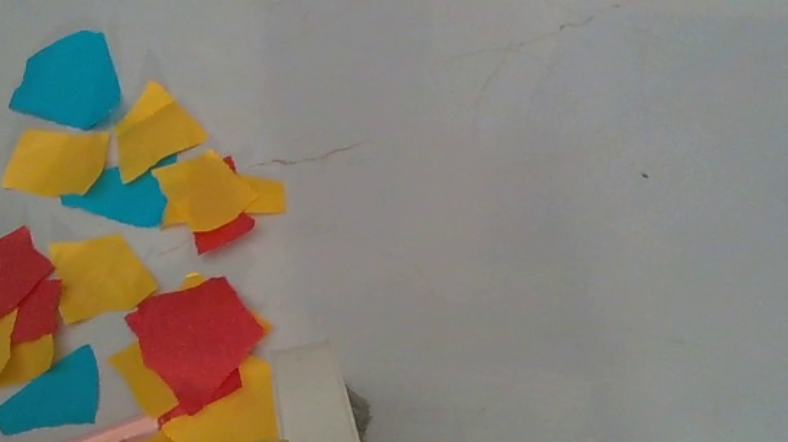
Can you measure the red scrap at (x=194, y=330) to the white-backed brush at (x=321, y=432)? roughly 12.7 centimetres
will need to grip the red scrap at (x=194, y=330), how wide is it roughly 5.2 centimetres
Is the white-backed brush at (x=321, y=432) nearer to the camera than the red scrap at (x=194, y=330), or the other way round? the white-backed brush
